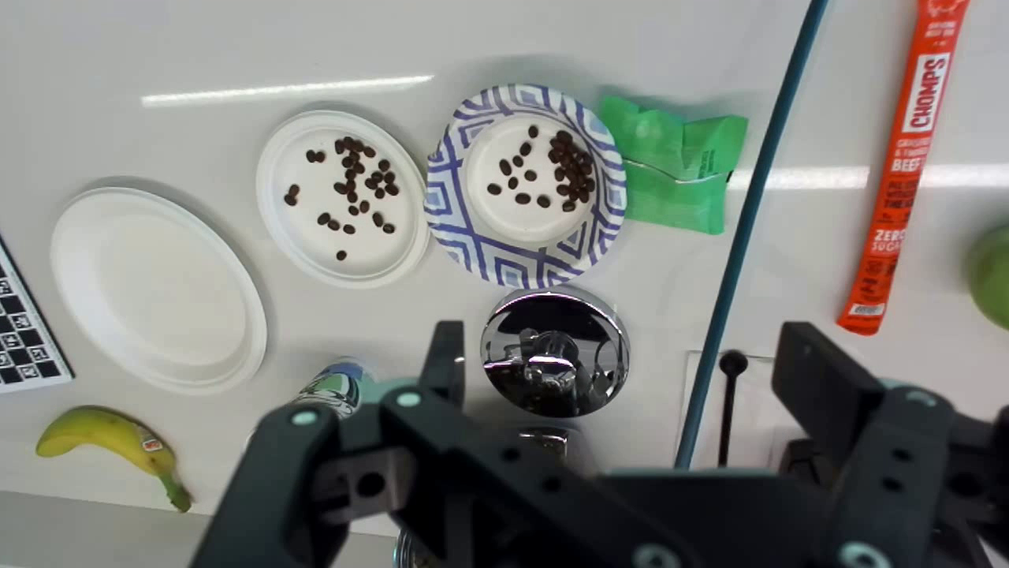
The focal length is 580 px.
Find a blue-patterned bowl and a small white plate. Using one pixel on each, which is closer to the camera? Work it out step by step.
Blue-patterned bowl: pixel (526, 245), depth ~ 45.9 cm
Small white plate: pixel (155, 286), depth ~ 56.1 cm
Depths: 45.9 < 56.1
Answer: blue-patterned bowl
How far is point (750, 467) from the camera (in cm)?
53.9
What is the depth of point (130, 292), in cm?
57.0
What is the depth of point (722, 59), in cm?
37.7
